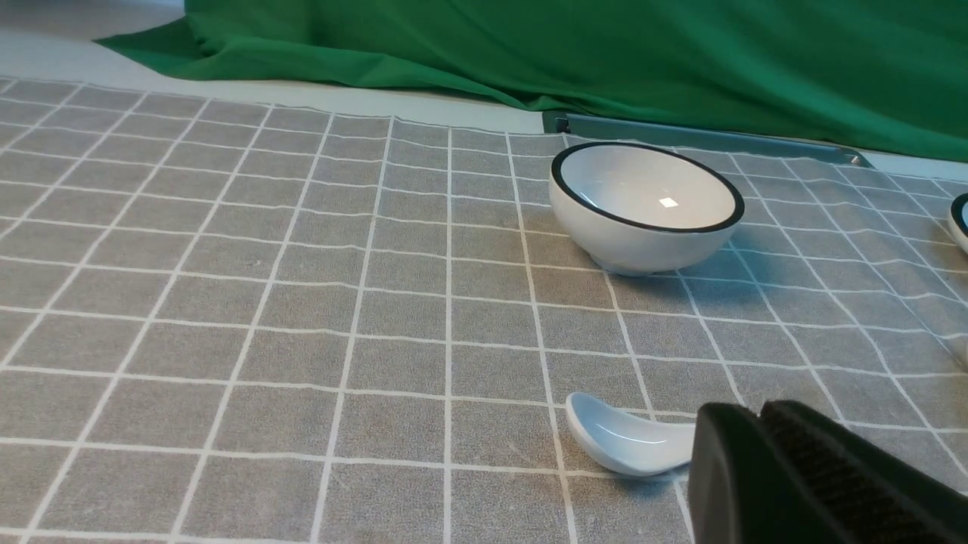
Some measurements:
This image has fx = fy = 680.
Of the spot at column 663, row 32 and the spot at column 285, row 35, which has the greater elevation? the spot at column 663, row 32
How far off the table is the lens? 8.8 inches
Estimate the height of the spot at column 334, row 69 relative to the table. 0.6 inches
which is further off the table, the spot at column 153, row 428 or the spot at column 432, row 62 the spot at column 432, row 62
